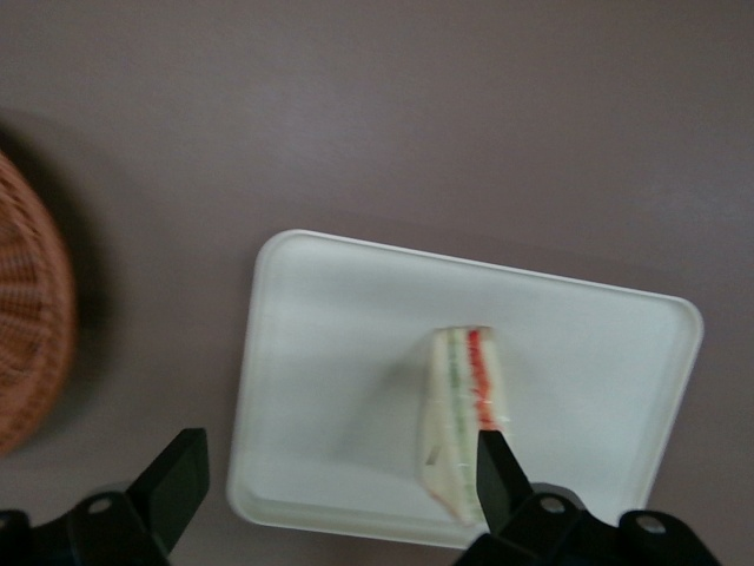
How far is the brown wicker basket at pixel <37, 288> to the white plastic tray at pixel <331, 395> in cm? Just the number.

24.3

